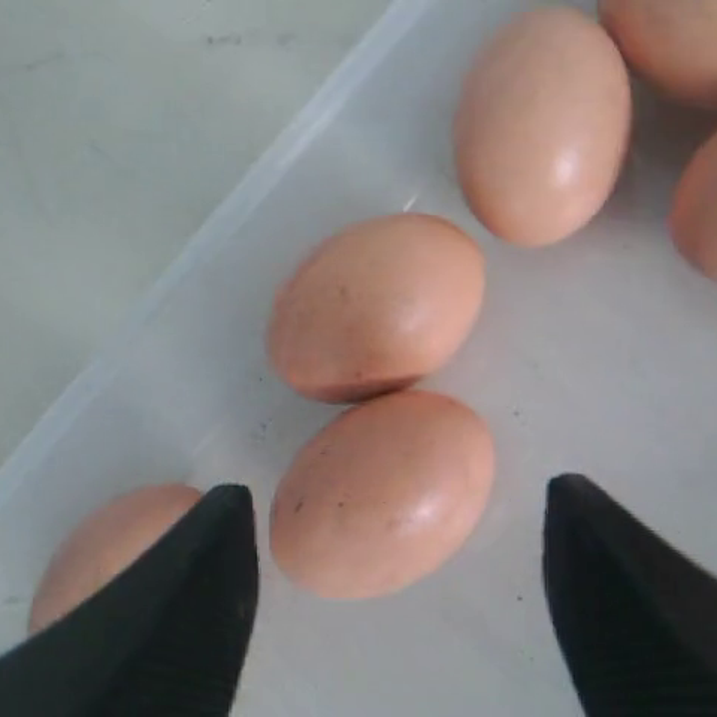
<question>Is my end effector aligned on the neighbour at x=378, y=306 inside 11 millimeters?
[A] Yes [B] No</question>
<answer>B</answer>
<question>Tell me how much farther the gripper must advance to line up with the neighbour at x=378, y=306.
[A] 8 millimeters [B] 29 millimeters [C] 55 millimeters [D] 15 millimeters</question>
<answer>C</answer>
